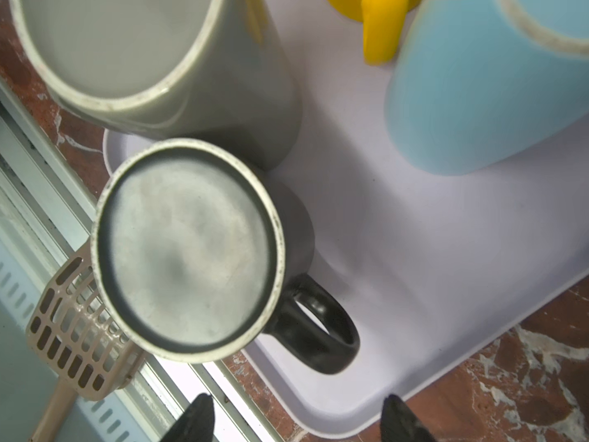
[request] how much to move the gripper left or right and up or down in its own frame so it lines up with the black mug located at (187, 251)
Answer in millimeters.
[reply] The sideways and vertical offset from the gripper's axis to the black mug located at (187, 251) is 41 millimeters to the left and 36 millimeters up.
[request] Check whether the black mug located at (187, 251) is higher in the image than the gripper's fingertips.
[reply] Yes.
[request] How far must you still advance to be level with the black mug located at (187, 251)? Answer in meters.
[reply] The black mug located at (187, 251) is 0.037 meters ahead.
